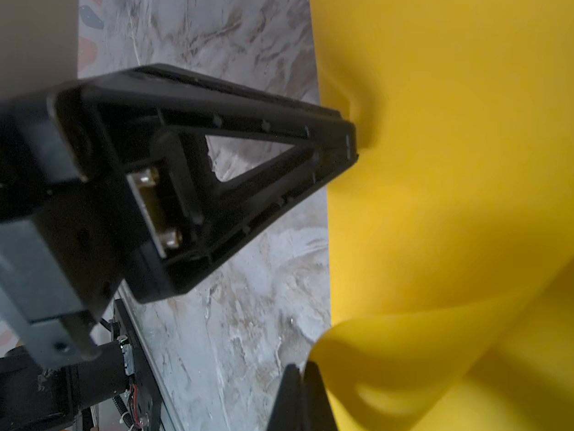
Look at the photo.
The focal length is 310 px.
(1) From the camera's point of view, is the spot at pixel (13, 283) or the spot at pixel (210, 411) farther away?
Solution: The spot at pixel (210, 411).
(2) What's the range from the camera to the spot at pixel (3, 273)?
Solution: About 0.075 m.
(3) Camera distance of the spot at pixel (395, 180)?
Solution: About 0.106 m.
